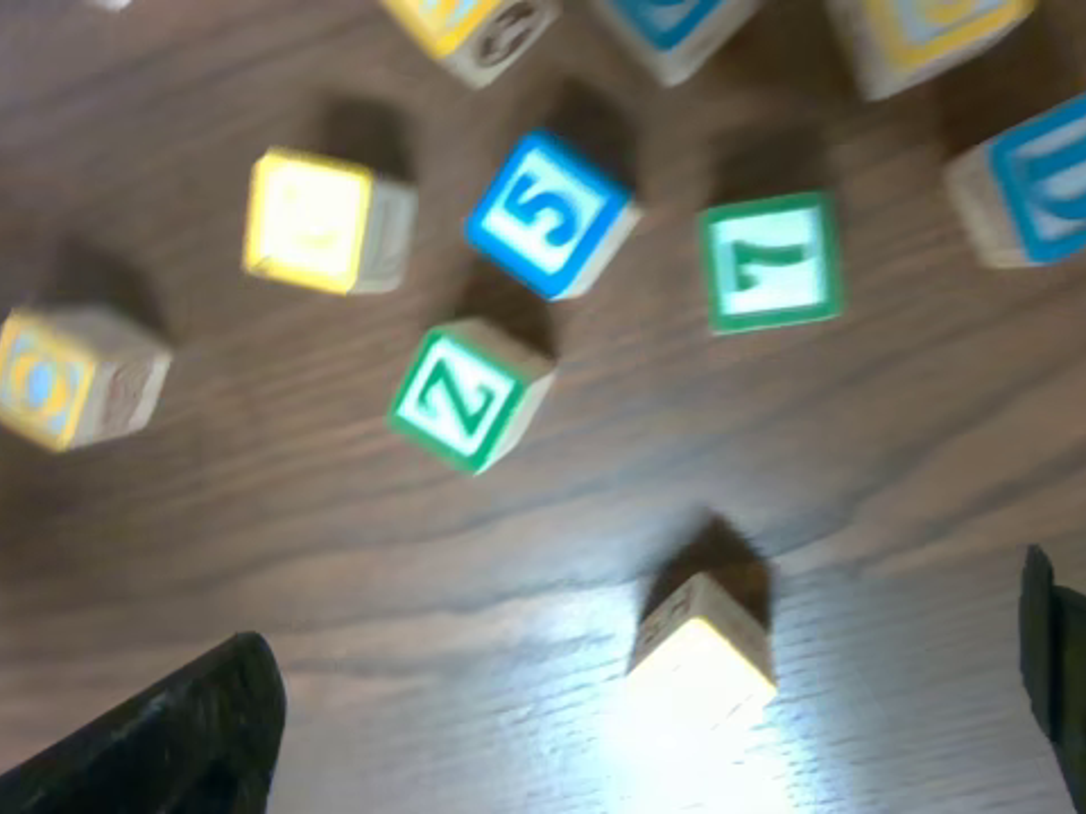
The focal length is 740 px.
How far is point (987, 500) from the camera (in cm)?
20.8
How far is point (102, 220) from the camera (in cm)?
22.9
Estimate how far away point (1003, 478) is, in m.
0.206
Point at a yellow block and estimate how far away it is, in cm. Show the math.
Position in the image: (311, 193)
Edges: (295, 283), (317, 156)
Apparent size = √((317 - 295)² + (283 - 156)²) = 129 px
Real size ≈ 3.3 cm
Depth = focal length × real size / apparent size = 740 × 3.3 / 129 = 18.9 cm
